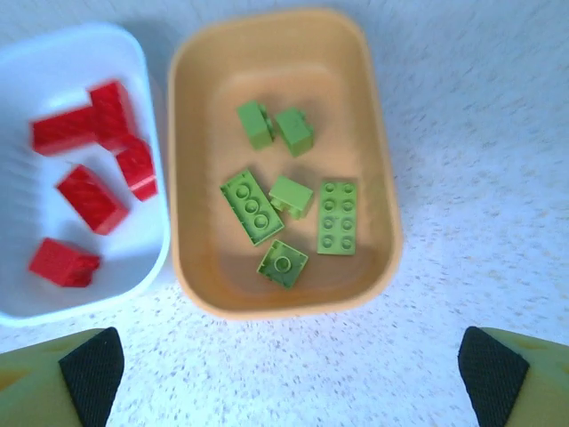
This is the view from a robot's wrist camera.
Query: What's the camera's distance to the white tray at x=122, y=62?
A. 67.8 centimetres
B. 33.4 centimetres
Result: B. 33.4 centimetres
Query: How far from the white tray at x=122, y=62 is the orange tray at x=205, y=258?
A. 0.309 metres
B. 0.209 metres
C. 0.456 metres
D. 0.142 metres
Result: B. 0.209 metres
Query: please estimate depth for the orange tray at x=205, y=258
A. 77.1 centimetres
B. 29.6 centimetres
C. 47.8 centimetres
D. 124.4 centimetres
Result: B. 29.6 centimetres
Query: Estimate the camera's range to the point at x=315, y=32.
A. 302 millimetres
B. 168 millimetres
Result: A. 302 millimetres
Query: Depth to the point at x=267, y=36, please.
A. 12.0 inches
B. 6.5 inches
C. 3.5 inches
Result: A. 12.0 inches
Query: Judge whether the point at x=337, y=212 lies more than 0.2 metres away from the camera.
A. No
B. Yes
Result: B. Yes
